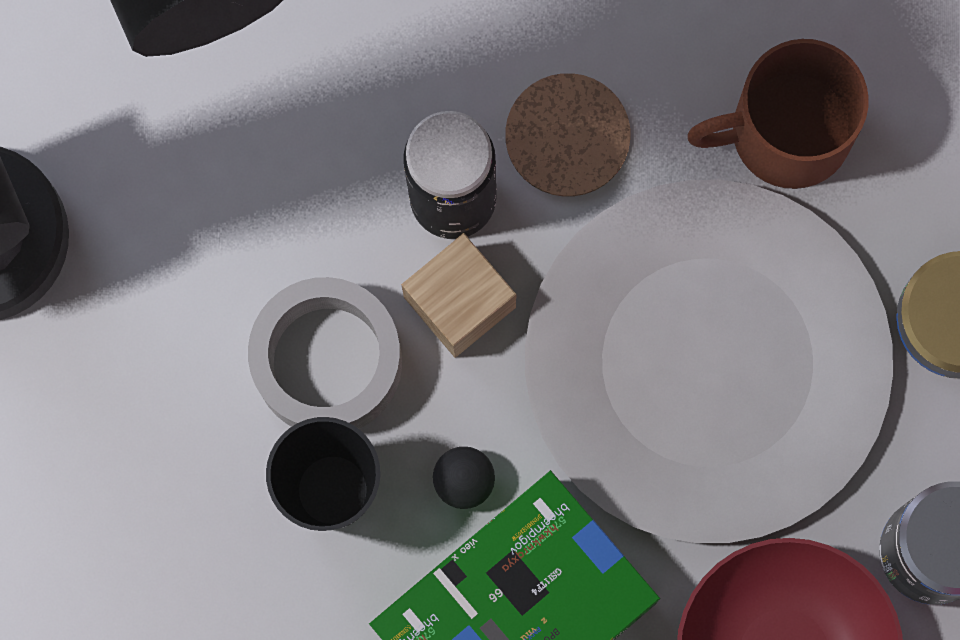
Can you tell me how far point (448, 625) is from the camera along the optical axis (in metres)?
1.897

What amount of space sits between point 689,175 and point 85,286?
16.98 inches

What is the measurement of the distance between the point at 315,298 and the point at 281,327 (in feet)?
0.129

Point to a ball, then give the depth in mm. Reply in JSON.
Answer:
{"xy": [463, 477], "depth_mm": 1935}

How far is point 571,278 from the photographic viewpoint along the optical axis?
1.987 metres

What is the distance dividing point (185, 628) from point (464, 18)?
1.550 feet

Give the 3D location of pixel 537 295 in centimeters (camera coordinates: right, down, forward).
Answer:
(4.0, -1.7, 198.2)

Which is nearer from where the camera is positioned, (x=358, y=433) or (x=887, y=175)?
(x=358, y=433)

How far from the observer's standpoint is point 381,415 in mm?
1986

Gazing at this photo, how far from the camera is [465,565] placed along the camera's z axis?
1.904 m

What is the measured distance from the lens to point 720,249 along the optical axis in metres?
1.996

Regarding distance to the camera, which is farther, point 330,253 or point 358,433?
point 330,253

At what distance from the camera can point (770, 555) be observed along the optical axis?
6.362 ft

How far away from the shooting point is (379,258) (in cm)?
200.4

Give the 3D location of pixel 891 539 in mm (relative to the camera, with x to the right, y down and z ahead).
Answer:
(274, 146, 1900)

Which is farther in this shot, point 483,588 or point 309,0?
point 309,0

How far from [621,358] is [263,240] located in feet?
0.868

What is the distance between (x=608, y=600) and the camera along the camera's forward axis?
189.9 cm
